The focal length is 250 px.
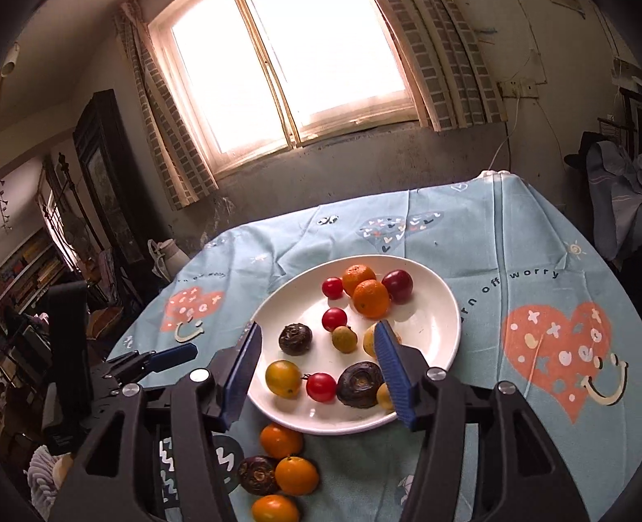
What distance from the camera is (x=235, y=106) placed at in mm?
1021

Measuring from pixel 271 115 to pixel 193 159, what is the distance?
441 mm

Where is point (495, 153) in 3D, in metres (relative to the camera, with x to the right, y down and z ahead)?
(0.724, -0.446, 0.793)

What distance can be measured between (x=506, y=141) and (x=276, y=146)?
0.996m

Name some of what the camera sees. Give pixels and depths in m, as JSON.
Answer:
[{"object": "white plate", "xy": [442, 306], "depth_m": 0.252}, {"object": "yellow-orange fruit", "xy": [283, 378], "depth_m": 0.226}, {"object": "dark fruit", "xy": [257, 475], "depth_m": 0.158}]

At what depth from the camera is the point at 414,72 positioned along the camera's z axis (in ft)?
1.926

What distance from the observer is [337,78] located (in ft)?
2.751

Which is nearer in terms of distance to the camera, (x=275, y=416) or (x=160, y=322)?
(x=275, y=416)

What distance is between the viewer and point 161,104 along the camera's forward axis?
2.884 feet

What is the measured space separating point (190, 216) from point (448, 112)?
1.446 meters

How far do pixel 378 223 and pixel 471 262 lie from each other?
0.211m

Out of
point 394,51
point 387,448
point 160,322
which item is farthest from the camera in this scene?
point 394,51

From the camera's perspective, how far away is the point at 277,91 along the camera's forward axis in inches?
34.71

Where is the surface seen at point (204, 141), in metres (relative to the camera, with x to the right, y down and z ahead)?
(-0.619, -0.636, 1.134)

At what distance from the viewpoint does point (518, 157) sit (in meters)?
0.747

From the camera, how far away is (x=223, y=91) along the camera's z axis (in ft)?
3.240

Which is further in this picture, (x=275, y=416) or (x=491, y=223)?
(x=491, y=223)

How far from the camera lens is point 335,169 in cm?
105.1
